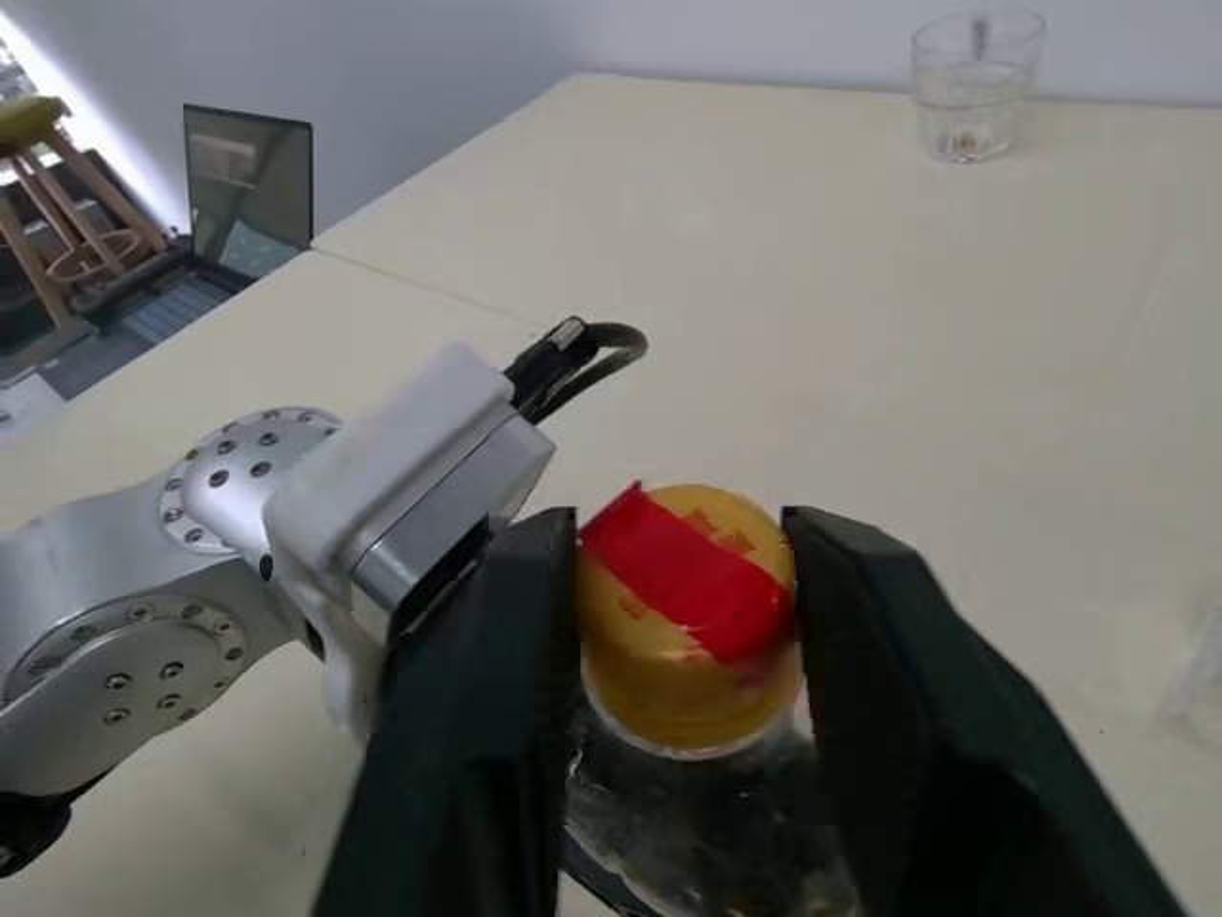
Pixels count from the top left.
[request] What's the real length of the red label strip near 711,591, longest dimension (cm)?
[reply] About 2.8 centimeters.
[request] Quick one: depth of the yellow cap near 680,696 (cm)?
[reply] Estimated at 9.0 centimeters.
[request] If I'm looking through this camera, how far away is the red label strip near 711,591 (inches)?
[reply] Approximately 3.6 inches.
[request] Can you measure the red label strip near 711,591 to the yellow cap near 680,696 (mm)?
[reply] It comes to 13 millimeters.
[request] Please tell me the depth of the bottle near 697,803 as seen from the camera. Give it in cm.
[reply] Estimated at 10.3 centimeters.
